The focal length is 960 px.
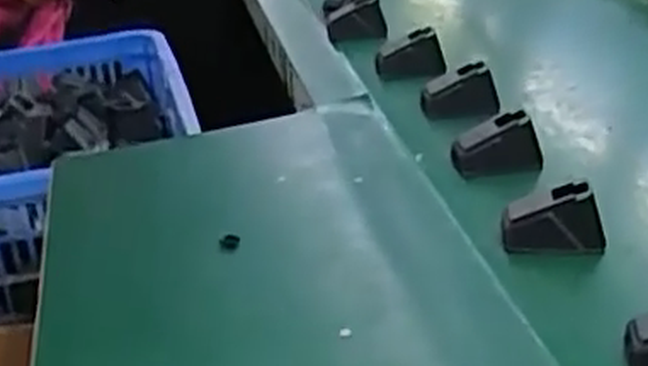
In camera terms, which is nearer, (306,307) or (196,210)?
(306,307)

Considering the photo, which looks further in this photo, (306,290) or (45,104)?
(45,104)

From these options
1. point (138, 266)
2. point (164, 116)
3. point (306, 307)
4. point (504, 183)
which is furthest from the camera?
point (164, 116)

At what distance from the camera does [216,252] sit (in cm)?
68.9

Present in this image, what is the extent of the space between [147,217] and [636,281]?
0.36m

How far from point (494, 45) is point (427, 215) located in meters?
0.86

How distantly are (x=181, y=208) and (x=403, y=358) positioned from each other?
0.826 ft

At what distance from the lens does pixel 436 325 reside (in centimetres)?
57.8

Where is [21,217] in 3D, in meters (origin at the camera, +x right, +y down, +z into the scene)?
(-0.299, 0.034, 0.945)

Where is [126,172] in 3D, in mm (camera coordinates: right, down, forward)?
(-169, -9, 820)

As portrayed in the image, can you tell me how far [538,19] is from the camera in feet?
4.57

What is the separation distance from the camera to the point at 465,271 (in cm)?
62.7

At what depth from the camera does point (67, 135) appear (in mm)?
1078

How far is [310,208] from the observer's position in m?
0.74

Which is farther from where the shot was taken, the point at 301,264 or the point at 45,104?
the point at 45,104

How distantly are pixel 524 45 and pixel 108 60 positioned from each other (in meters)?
0.61

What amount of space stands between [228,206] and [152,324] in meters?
0.14

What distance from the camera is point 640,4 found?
115.7cm

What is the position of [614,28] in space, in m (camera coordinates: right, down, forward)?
(0.365, -0.195, 1.220)

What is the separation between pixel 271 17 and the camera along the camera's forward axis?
1.23 meters

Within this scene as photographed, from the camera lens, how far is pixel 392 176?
2.516 ft

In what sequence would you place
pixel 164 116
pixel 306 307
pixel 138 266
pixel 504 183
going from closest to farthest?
pixel 306 307, pixel 138 266, pixel 504 183, pixel 164 116

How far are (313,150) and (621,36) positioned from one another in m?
0.57
